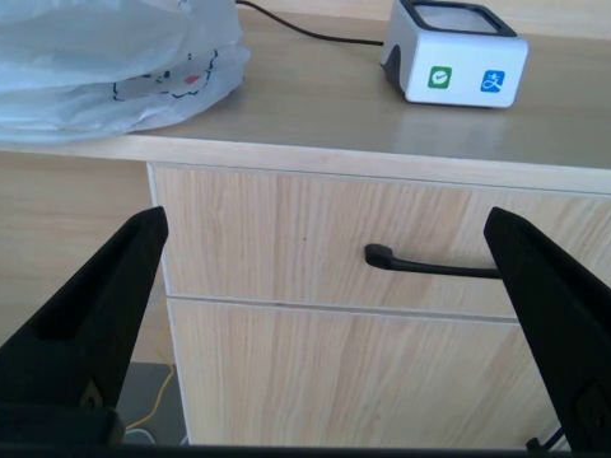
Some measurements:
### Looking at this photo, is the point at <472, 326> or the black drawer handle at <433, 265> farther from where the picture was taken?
The point at <472, 326>.

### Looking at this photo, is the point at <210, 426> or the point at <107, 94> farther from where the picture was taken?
The point at <210, 426>.

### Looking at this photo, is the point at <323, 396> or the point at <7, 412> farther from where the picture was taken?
The point at <323, 396>.

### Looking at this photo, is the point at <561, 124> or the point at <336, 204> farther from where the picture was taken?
The point at <561, 124>.

